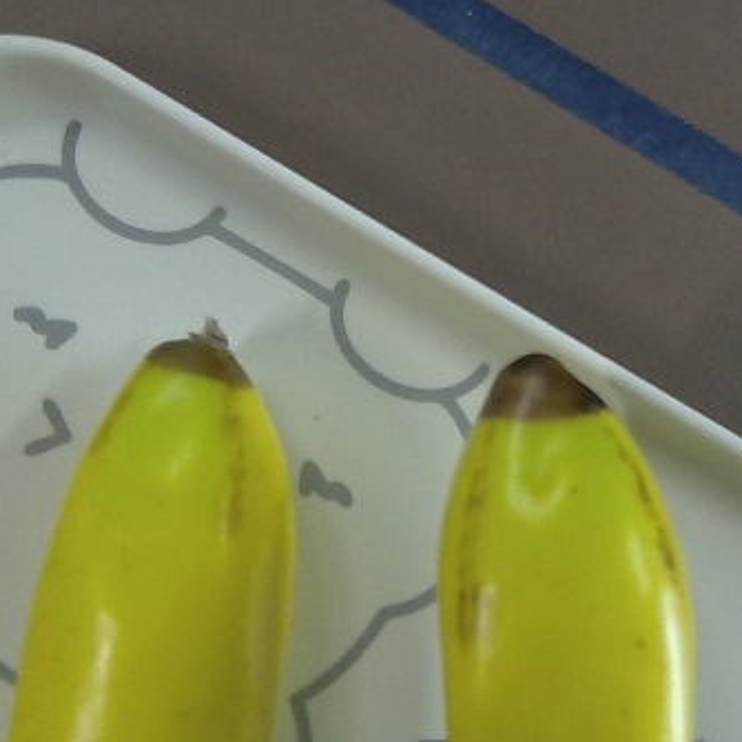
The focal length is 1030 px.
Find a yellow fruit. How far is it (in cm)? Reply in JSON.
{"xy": [162, 610], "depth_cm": 14.1}
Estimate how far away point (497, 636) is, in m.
0.138
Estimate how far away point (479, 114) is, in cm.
18.9
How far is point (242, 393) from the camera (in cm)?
15.8
